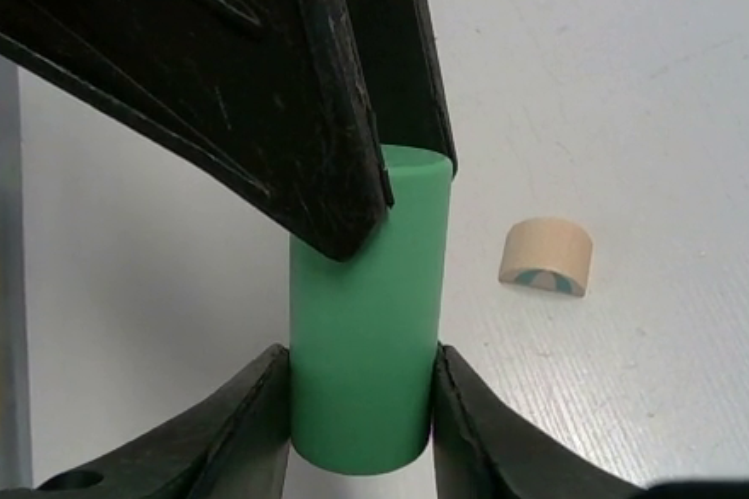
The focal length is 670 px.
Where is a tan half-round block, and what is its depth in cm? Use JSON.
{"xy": [545, 259], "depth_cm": 32.3}
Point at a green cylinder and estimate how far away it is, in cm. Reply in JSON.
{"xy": [363, 317], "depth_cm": 12.2}
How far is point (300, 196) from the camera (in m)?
0.105
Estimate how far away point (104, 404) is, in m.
0.334
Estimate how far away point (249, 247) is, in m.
0.366
